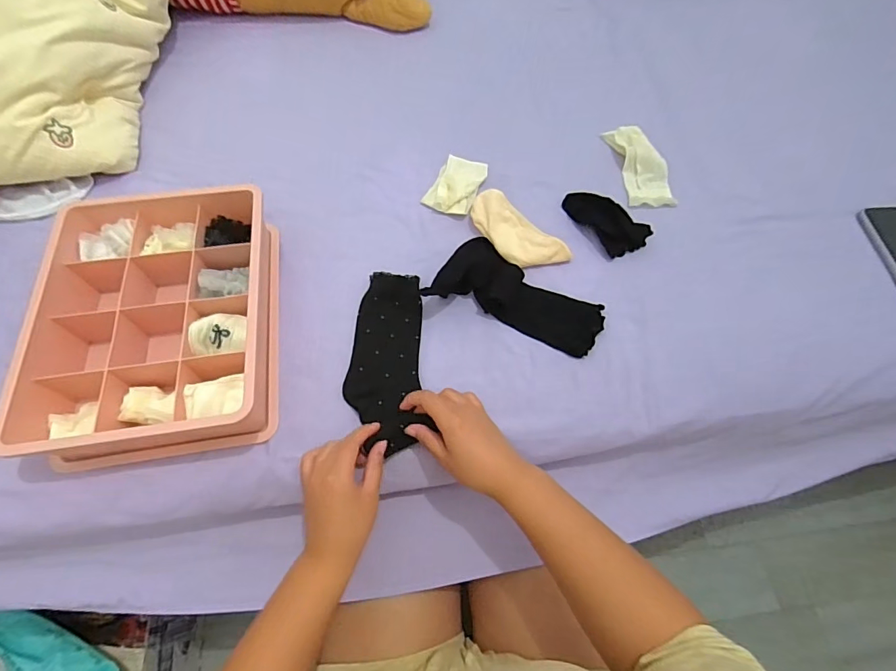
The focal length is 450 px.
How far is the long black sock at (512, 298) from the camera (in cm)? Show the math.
Edges: (445, 263), (603, 328)
Actual size ≈ 21.2 cm
Apparent size = sqrt((603 - 445)^2 + (328 - 263)^2) = 171 px
Depth = focal length * actual size / apparent size = 450 * 21.2 / 171 = 55.8 cm
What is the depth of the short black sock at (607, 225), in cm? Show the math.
Edges: (576, 192), (635, 251)
Actual size ≈ 11.4 cm
Apparent size = sqrt((635 - 576)^2 + (251 - 192)^2) = 83 px
Depth = focal length * actual size / apparent size = 450 * 11.4 / 83 = 61.8 cm
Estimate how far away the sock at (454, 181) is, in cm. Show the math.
Edges: (468, 159), (442, 213)
Actual size ≈ 8.6 cm
Apparent size = sqrt((468 - 442)^2 + (213 - 159)^2) = 60 px
Depth = focal length * actual size / apparent size = 450 * 8.6 / 60 = 64.5 cm
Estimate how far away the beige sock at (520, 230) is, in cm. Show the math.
Edges: (479, 193), (564, 263)
Actual size ≈ 14.6 cm
Apparent size = sqrt((564 - 479)^2 + (263 - 193)^2) = 110 px
Depth = focal length * actual size / apparent size = 450 * 14.6 / 110 = 59.7 cm
